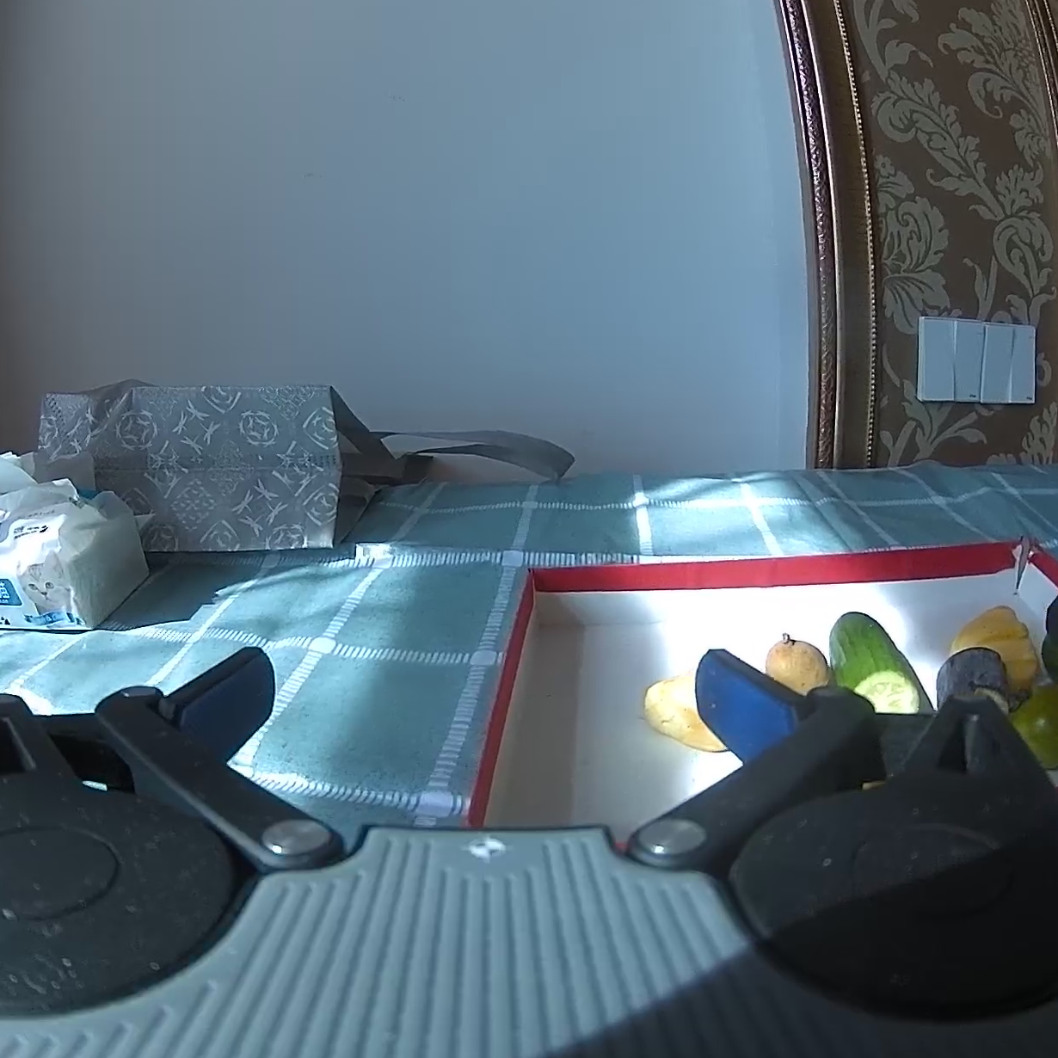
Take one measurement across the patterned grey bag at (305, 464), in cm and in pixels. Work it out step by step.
Physical size ≈ 11.4 cm
Edges: (303, 547), (307, 386)
Apparent size = √((307 - 303)² + (547 - 386)²) = 161 px
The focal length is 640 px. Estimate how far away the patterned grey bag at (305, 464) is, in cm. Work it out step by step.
Depth = focal length × physical size / apparent size = 640 × 11.4 / 161 = 45.3 cm
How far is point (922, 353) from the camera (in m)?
0.54
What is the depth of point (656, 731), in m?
0.25
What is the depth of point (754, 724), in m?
0.10
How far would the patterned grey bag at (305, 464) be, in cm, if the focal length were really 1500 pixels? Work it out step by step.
Depth = focal length × physical size / apparent size = 1500 × 11.4 / 161 = 106.2 cm
